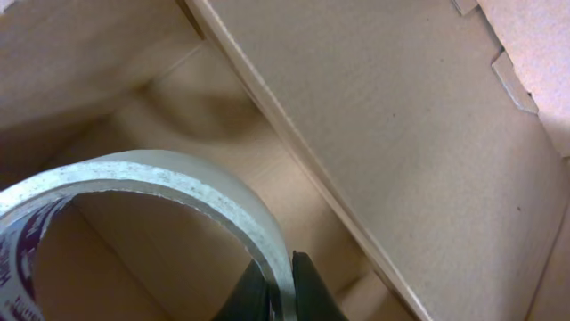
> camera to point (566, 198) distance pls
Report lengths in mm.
142 mm
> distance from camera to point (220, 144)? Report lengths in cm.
18 cm
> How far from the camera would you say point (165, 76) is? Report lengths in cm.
18 cm
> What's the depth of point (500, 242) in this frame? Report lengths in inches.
4 in
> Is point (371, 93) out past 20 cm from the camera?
no
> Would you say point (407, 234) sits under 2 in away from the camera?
no
